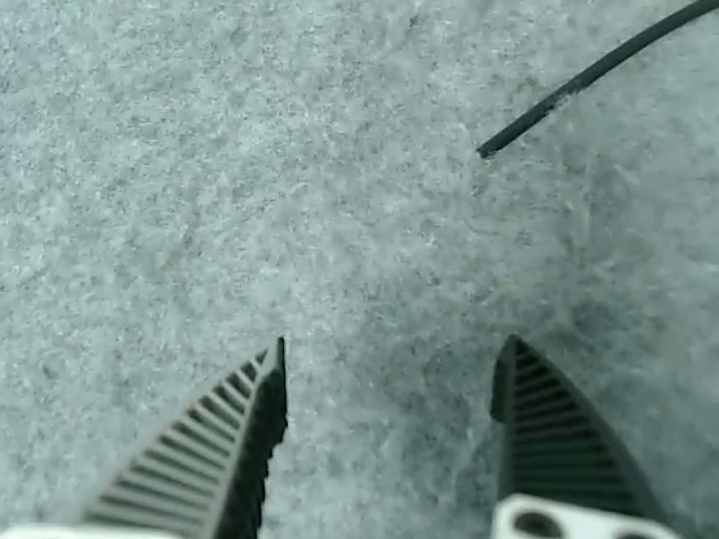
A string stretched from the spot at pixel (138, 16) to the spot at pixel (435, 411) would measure 20 centimeters.
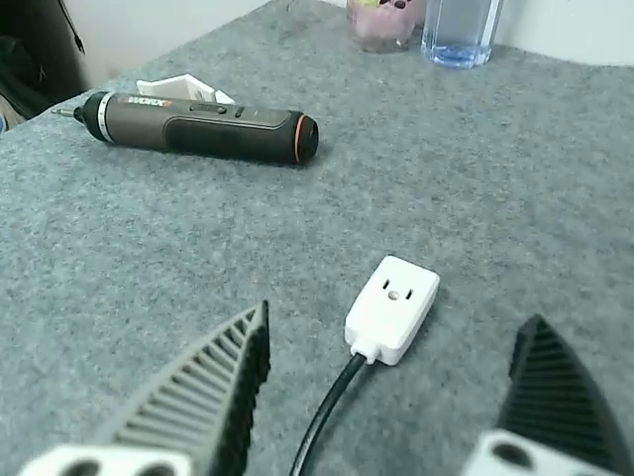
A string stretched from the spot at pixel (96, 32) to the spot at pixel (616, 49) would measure 85 centimeters.
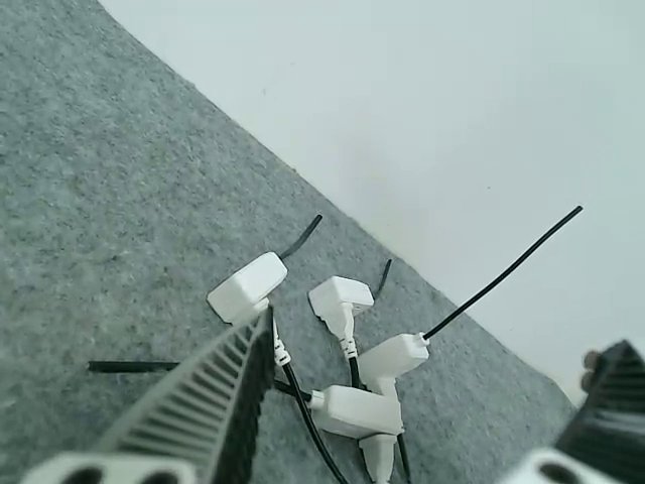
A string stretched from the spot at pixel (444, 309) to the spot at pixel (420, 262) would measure 6 centimeters.
